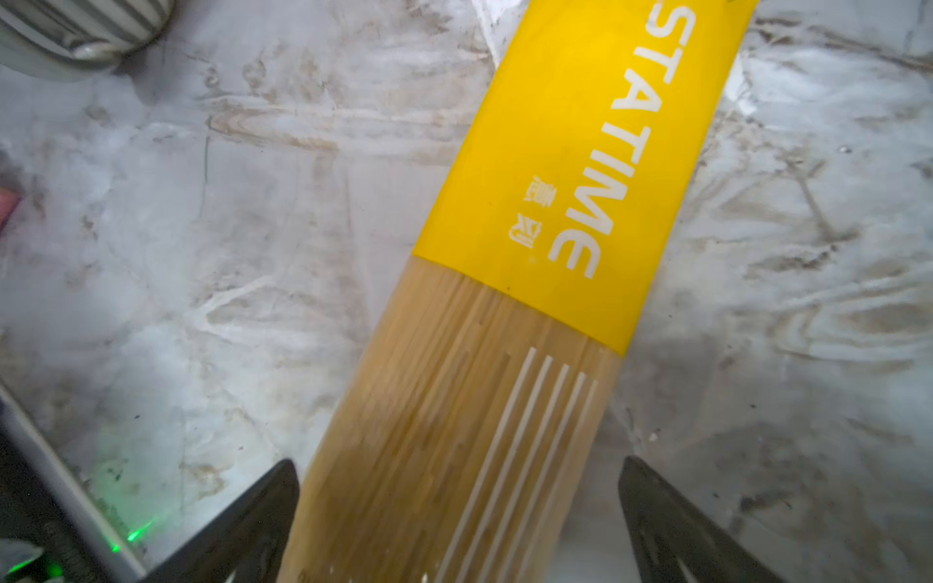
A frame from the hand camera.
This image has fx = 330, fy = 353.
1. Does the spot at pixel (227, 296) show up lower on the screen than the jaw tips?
no
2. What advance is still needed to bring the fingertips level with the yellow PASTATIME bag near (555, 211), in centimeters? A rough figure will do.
4 cm
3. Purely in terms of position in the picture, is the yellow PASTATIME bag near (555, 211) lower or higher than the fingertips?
higher
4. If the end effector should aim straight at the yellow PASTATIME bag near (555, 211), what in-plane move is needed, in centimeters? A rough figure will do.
right: 3 cm; up: 6 cm
